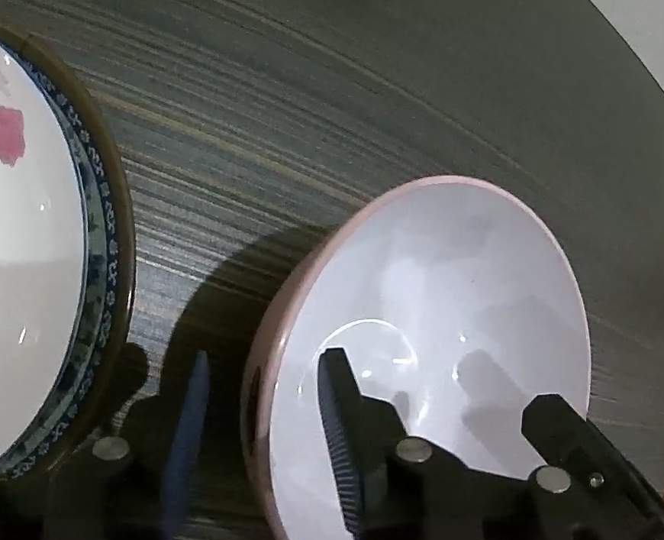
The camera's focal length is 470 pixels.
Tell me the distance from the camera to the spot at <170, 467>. about 7.7 cm
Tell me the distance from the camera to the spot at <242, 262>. about 19.1 cm
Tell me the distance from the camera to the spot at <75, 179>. about 12.7 cm
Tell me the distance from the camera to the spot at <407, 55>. about 25.6 cm
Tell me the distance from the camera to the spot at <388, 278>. about 19.1 cm
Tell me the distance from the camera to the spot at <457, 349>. about 20.9 cm
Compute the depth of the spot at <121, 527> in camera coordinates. about 6.4 cm
